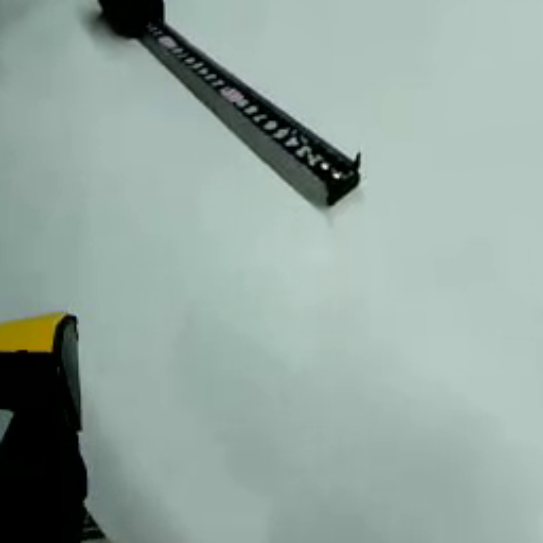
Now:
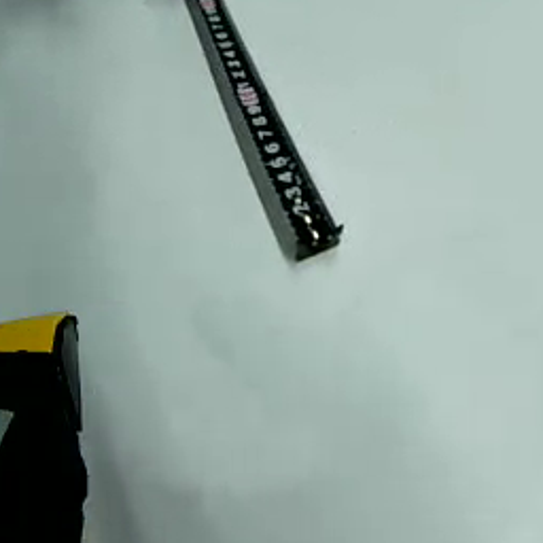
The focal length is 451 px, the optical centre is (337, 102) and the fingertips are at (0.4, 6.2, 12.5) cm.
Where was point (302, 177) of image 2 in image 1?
[307, 137]
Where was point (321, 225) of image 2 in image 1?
[339, 166]
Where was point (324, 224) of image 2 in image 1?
[341, 164]
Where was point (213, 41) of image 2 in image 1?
[184, 67]
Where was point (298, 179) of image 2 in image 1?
[303, 140]
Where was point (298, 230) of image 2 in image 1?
[319, 175]
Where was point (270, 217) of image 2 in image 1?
[287, 179]
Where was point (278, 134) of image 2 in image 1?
[273, 114]
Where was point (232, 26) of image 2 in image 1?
[196, 51]
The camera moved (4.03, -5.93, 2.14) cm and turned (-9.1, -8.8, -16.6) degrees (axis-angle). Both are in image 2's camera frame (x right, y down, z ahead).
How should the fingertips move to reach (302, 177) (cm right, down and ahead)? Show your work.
Match in image 1: (307, 137)
Lens distortion: small
Without the rotation = (307, 137) rotated by (9.1, 8.8, 16.6) degrees = (377, 66)
Parallax in y = 66 - 177 = -111 px
Pixels from centre = 66 - 102 = -36 px
Depth = (focal length · move down - pixels from centre · move ahead) / parallax = (451 · (-5.93) - (-36) · 2.14) / (-111) = (-2674.43 - (-77.04)) / (-111) = -2597.39 / (-111) = 23.4 cm
Right of the camera = (x - centre x) · depth / focal length = (302 - 337) · 23.4 / 451 = -1.8 cm
Down from the camera = (y - centre y) · depth / focal length = (177 - 102) · 23.4 / 451 = 3.9 cm
From the fingertips = (right, down, depth) - fingertips = (-1.8, 3.9, 23.4) - (0.4, 6.2, 12.5) = (-2.2, -2.3, 10.9) cm
Would closing now pinch that exact spot? no
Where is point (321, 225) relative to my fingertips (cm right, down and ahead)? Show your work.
Match in image 1: (339, 166)
Lens distortion: small
Without the rotation = (339, 166) rotated by (9.1, 8.8, 16.6) degrees = (400, 103)
Parallax in y = 103 - 225 = -122 px
Pixels from centre = 103 - 102 = 1 px
Depth = (focal length · move down - pixels from centre · move ahead) / parallax = (451 · (-5.93) - 1 · 2.14) / (-122) = (-2674.43 - 2.14) / (-122) = -2676.57 / (-122) = 21.9 cm
Right of the camera ≈ -0.8 cm
Down from the camera ≈ 6.2 cm
From the fingertips = (right, down, depth) - fingertips = (-0.8, 6.2, 21.9) - (0.4, 6.2, 12.5) = (-1.2, 0.0, 9.4) cm
Would closing now pinch that exact spot? no
